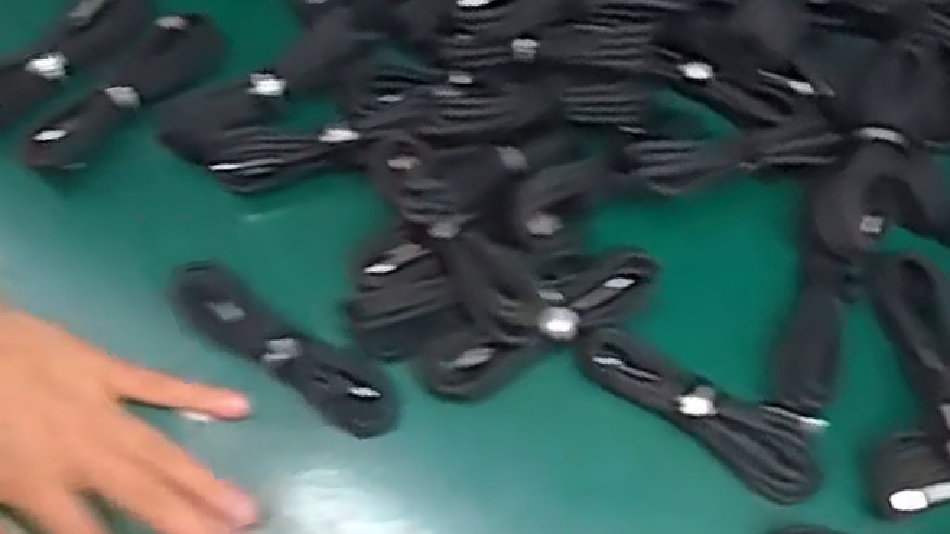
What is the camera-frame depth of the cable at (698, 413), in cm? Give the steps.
Opposite edges: (585, 332), (817, 489)
True span across the line of sight ≈ 12.2 cm
Apparent span = √((817 - 585)² + (489 - 332)²) = 280 px
Focal length ≈ 980 px
Distance from the camera = focal length × true span / apparent span = 980 × 12.2 / 280 = 42.7 cm
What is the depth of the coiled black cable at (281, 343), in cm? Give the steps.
Opposite edges: (174, 271), (396, 425)
True span across the line of sight ≈ 12.2 cm
Apparent span = √((396 - 174)² + (425 - 271)²) = 270 px
Distance from the camera = focal length × true span / apparent span = 980 × 12.2 / 270 = 44.3 cm
